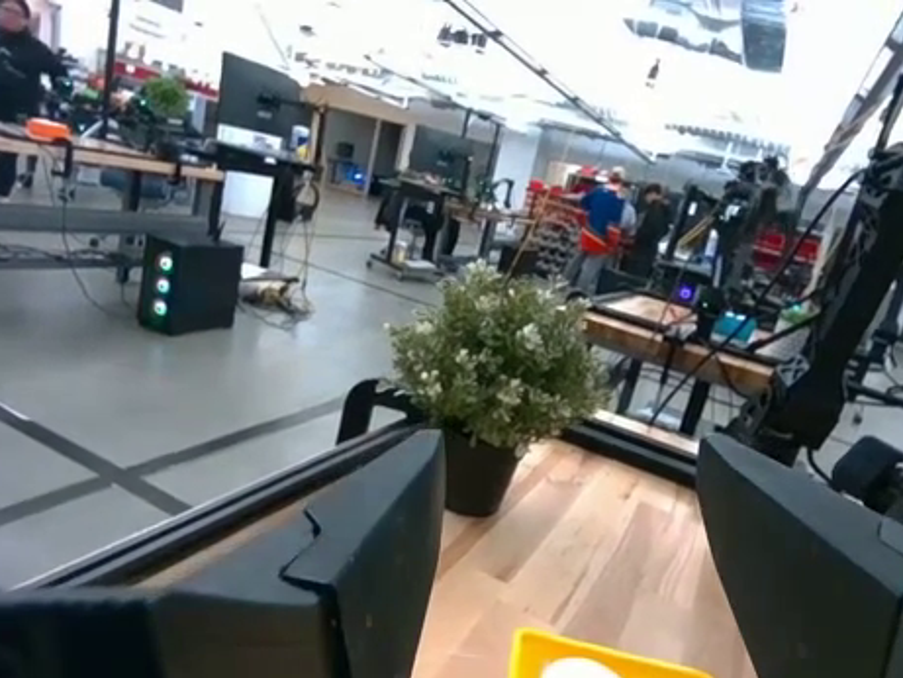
Q1. How long is a straight line from the fingertips to the plant at pixel <500, 369>?
A1. 39.3 centimetres

Q2. What's the along-axis gap between the gripper tips and the basket at pixel <547, 645>?
A2. 17.2 centimetres

Q3. To center the gripper's aim on the basket at pixel <547, 645>, which vertical direction in the camera picture?
A3. down

